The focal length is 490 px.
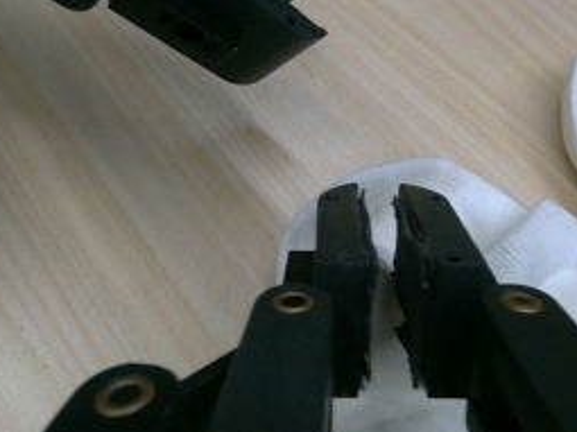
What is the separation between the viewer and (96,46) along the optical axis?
16.0 centimetres

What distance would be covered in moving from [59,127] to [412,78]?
0.366ft

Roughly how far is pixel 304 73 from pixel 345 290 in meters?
0.11

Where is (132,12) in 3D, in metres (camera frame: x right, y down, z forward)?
(-0.031, -0.041, 0.099)

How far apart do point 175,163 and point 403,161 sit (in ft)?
0.21

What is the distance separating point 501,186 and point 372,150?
1.65 inches

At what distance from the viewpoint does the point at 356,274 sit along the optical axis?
0.236ft

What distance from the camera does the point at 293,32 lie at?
0.10 metres

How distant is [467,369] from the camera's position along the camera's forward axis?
0.232 feet

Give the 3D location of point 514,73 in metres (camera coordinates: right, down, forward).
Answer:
(0.082, -0.052, 0.170)

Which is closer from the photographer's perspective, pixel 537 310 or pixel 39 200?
pixel 537 310

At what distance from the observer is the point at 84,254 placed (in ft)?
0.42

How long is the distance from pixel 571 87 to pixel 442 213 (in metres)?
0.09

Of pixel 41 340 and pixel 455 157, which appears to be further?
pixel 455 157

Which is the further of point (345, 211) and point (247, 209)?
point (247, 209)

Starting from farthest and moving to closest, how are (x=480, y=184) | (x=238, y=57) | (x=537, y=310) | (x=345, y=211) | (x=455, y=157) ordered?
(x=455, y=157), (x=480, y=184), (x=238, y=57), (x=345, y=211), (x=537, y=310)

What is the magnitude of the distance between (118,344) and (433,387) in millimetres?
77

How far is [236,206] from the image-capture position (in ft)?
0.45

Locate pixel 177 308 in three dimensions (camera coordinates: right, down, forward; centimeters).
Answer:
(-2.7, 2.3, 12.5)

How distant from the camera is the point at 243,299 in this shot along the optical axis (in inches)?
5.00

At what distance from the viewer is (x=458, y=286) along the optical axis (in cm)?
6.9

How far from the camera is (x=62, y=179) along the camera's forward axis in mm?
139

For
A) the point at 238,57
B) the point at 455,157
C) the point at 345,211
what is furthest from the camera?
the point at 455,157
